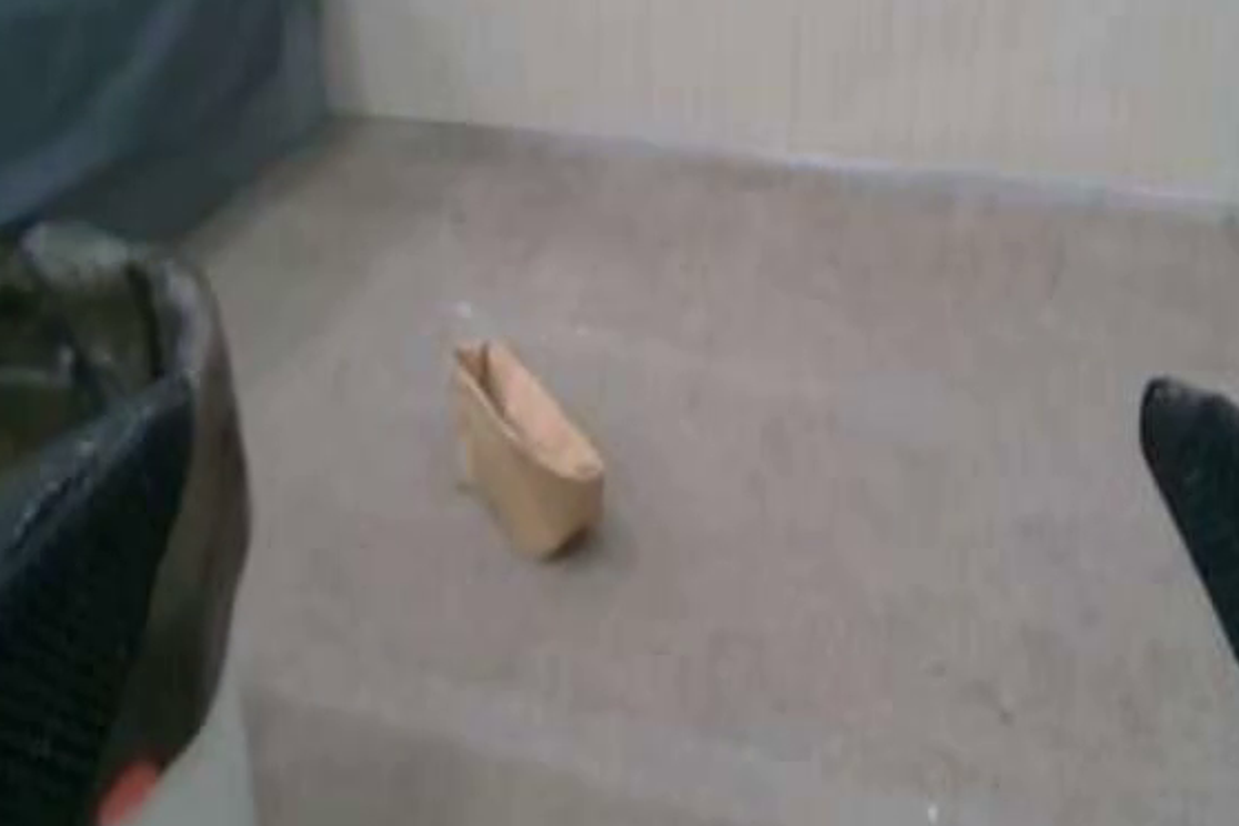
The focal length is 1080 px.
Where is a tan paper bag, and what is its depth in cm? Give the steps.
Pixel: (531, 462)
Endpoints: (453, 369), (584, 532)
Size in the image = √((584 - 453)² + (532 - 369)²) = 209 px
Actual size ≈ 16.8 cm
Distance = focal length × actual size / size in the image = 1080 × 16.8 / 209 = 86.8 cm
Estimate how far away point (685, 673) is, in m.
0.753
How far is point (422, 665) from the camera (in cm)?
76.8
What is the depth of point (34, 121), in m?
1.078
